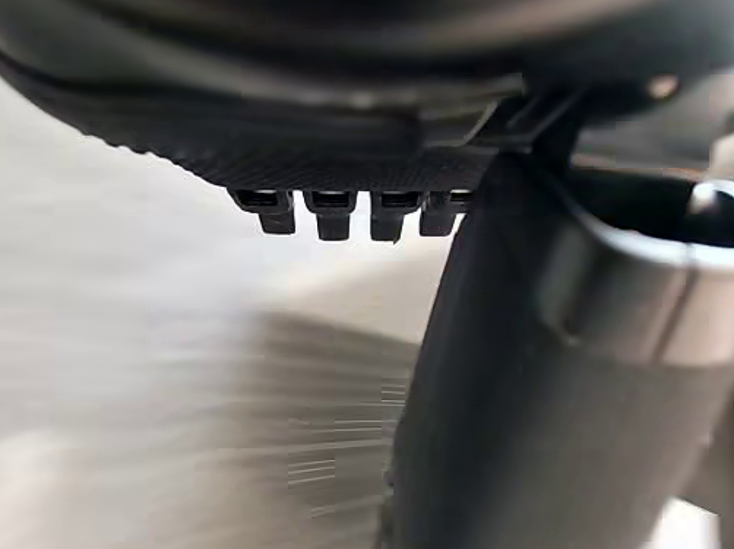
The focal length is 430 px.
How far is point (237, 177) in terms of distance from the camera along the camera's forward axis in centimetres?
6.4

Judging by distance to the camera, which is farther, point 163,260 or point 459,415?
point 163,260

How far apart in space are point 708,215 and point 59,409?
0.683m

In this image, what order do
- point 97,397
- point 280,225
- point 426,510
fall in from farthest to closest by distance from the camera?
point 97,397 → point 280,225 → point 426,510

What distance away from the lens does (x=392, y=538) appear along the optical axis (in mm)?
75

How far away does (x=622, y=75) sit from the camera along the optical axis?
42mm

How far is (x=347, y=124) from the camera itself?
0.047m

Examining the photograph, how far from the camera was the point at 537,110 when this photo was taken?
45mm

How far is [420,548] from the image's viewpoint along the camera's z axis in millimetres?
68

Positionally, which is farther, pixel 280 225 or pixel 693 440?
pixel 280 225

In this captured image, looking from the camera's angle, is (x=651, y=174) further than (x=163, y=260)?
No

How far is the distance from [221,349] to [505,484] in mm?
740

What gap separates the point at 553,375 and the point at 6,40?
6.6cm

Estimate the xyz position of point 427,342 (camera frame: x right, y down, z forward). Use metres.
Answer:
(0.010, 0.011, 0.067)

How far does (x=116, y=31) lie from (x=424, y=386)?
0.057m

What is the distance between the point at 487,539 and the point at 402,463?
17 mm

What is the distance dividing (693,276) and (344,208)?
0.078 m

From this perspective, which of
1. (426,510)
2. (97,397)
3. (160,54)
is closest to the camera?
(160,54)

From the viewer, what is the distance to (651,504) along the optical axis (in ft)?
0.181

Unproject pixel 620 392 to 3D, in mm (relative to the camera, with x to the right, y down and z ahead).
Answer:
(28, 13, 48)

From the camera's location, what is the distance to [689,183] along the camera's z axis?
0.050 m

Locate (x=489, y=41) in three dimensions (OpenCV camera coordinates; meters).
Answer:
(0.011, -0.021, 0.041)

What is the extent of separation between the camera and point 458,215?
0.319ft
